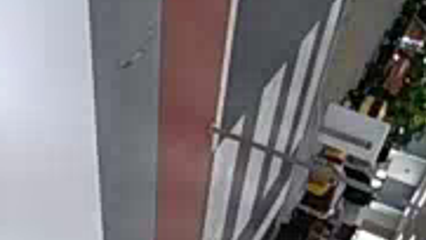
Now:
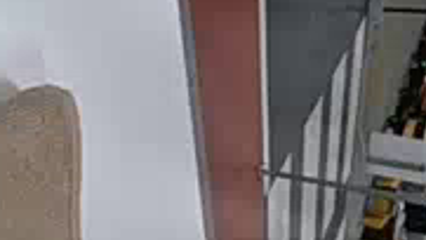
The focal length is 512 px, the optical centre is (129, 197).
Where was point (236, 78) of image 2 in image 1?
[201, 36]
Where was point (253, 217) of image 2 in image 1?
[197, 171]
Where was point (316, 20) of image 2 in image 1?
out of view
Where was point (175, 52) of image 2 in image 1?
[84, 74]
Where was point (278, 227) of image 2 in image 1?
[221, 182]
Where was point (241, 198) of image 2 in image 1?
[188, 152]
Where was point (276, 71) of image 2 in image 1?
[244, 33]
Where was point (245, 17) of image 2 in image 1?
out of view
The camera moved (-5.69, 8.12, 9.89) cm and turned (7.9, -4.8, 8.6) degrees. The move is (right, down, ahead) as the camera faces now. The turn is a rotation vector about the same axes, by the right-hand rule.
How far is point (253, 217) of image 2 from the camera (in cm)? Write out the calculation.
Same point in image 1: (197, 171)
Lens distortion: small
Without the rotation = (197, 171) rotated by (-7.9, 4.8, -8.6) degrees = (242, 228)
Disparity in x = 242 − 253 = -11 px
Pixels from centre = 242 − 129 = 113 px
Depth = (focal length × move right − pixels from centre × move ahead) / disparity = (512 × (-5.69) − 113 × 9.89) / (-11) = (-2913.28 − 1117.57) / (-11) = -4030.85 / (-11) = 366.4 cm
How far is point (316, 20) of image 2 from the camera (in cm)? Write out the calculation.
Same point in image 1: out of view, so can't triangulate
Depth ≈ 407.4 cm
